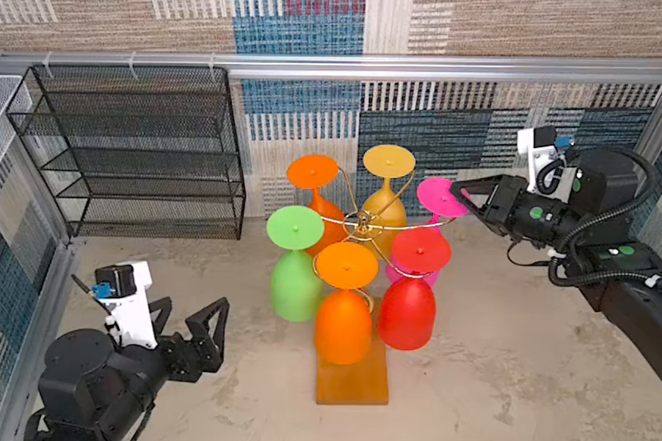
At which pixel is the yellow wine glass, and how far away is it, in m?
(386, 217), 0.899 m
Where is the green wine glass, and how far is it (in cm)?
(295, 229), 75.2 cm
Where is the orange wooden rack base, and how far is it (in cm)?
(366, 383), 97.0 cm
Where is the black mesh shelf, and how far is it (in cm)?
(124, 151), 112.6 cm
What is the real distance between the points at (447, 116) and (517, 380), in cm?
50.3
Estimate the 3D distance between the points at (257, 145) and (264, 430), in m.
0.54
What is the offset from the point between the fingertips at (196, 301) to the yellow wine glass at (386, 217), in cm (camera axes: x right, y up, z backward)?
25.5, 12.3, -19.9
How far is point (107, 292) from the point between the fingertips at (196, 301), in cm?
14.1
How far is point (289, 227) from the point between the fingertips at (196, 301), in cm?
15.5
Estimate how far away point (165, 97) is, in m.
1.03
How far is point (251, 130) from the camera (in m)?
1.11
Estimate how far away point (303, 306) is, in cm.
82.4
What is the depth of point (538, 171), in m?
0.73
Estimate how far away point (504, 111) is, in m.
1.09
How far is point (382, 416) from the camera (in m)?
0.95
